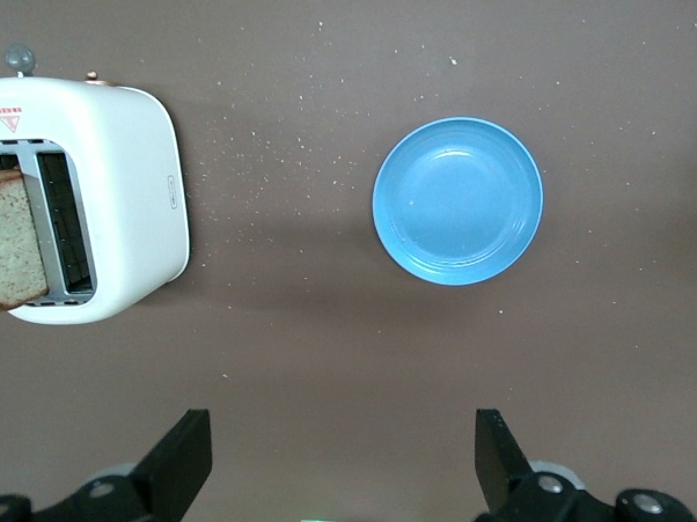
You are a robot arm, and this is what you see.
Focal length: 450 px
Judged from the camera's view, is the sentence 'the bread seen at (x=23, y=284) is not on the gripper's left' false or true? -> false
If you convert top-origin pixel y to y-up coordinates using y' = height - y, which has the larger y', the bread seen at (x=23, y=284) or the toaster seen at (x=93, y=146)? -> the toaster
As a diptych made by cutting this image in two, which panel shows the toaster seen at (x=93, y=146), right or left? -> left
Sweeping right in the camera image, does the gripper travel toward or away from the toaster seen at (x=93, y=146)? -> away from
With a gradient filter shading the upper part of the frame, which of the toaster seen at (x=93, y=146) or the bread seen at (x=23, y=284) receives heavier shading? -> the toaster
